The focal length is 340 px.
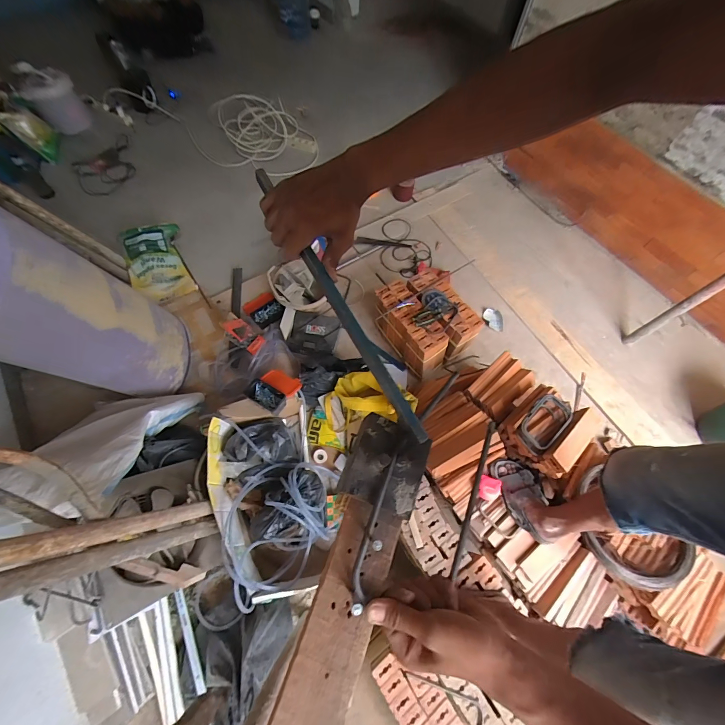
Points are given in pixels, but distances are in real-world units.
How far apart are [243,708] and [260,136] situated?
8.358 ft

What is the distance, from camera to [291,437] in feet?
3.83

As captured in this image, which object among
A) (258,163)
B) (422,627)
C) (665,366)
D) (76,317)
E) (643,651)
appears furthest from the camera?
(258,163)

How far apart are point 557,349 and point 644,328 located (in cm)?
37.0

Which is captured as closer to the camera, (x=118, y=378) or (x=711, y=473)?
(x=711, y=473)

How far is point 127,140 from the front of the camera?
1.87 metres

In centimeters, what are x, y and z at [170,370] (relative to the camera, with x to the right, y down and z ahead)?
(-71.2, 3.1, 124.5)

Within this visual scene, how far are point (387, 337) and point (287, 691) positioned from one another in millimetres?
1217

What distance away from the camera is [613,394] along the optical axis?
4.666 ft

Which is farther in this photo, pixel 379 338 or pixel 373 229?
pixel 373 229

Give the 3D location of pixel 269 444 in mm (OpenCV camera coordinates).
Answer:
(-315, 278, 1140)

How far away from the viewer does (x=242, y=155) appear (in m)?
1.94

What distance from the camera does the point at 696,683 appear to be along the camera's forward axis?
1.351 ft

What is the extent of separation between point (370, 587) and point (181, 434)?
115.2 cm

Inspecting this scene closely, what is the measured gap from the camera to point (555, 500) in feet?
3.49

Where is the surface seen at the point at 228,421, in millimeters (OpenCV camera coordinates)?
(-450, 199, 1127)

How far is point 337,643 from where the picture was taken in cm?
29.9

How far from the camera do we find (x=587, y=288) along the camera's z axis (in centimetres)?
164.5

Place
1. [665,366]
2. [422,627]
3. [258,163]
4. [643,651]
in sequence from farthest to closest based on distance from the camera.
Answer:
[258,163] > [665,366] > [643,651] > [422,627]

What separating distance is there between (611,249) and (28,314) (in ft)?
7.71

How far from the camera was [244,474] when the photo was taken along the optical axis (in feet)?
3.50

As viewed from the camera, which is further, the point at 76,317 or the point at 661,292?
the point at 661,292

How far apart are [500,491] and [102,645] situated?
1.20m
